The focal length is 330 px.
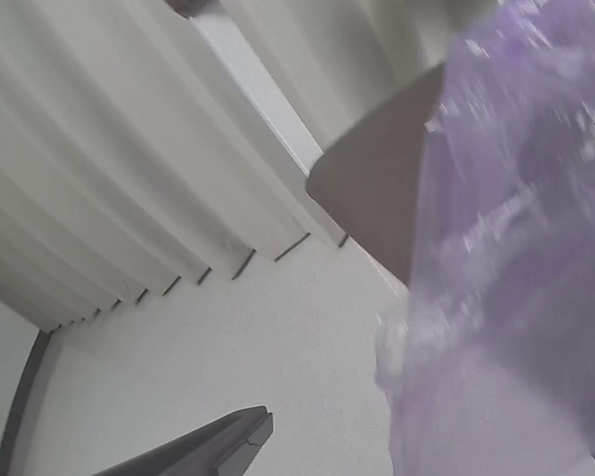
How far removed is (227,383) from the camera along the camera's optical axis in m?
0.84

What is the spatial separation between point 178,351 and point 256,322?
33.6cm

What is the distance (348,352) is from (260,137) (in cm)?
47.7

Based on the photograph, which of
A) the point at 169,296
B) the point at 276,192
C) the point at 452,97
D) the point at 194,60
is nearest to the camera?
the point at 452,97

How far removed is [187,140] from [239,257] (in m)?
0.41

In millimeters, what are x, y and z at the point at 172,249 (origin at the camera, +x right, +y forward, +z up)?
(-410, 1114, -34)

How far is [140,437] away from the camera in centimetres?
92.4

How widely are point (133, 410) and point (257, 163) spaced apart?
2.948ft

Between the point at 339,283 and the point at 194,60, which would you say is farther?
the point at 339,283

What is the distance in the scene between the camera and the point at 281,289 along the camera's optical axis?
934 millimetres

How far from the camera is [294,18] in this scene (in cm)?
50.3

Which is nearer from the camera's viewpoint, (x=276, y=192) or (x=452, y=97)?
(x=452, y=97)

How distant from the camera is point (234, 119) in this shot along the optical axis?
66.5 centimetres

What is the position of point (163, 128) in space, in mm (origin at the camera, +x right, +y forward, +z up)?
(-310, 753, 240)

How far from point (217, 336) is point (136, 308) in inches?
26.00

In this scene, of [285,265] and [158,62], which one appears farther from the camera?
[285,265]

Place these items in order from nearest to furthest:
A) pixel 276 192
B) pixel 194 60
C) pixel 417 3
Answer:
1. pixel 417 3
2. pixel 194 60
3. pixel 276 192

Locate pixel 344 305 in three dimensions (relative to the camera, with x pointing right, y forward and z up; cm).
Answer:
(10.4, 75.9, -15.6)

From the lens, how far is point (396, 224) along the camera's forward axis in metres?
0.20

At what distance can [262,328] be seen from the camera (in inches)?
34.72

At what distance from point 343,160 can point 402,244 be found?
116 mm

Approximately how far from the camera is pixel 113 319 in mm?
1542

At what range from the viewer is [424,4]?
0.40 m
